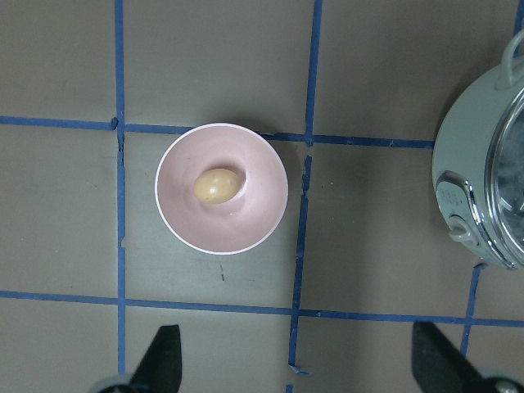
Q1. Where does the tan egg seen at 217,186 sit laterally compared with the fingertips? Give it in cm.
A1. Left 7.1 centimetres.

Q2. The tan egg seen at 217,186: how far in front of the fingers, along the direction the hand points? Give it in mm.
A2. About 300 millimetres.

